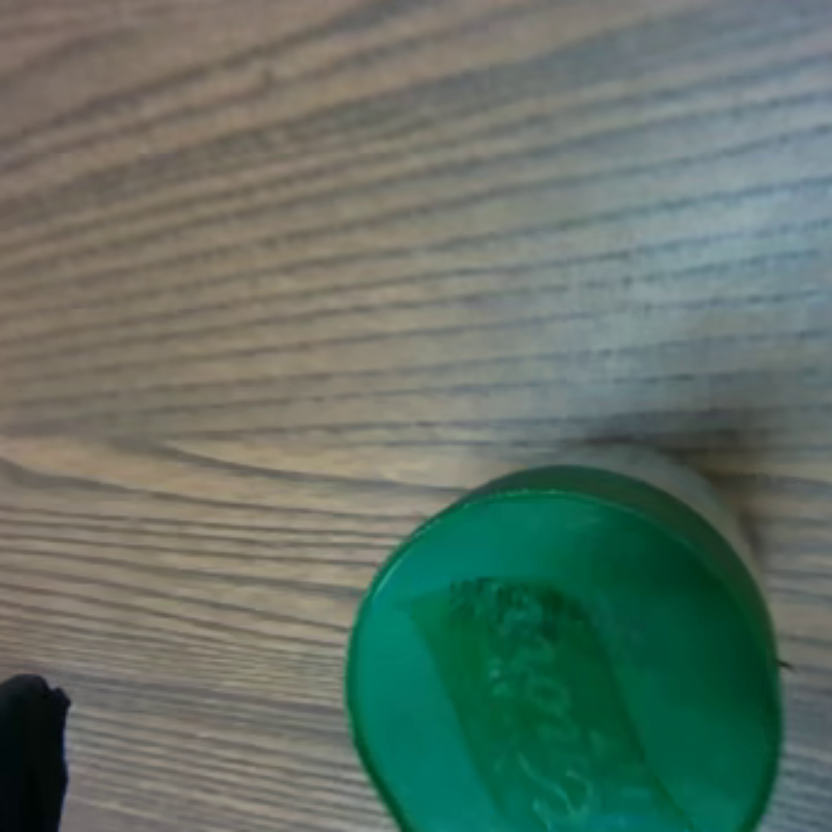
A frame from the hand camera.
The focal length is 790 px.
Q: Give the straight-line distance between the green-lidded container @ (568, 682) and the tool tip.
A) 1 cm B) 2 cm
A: B)
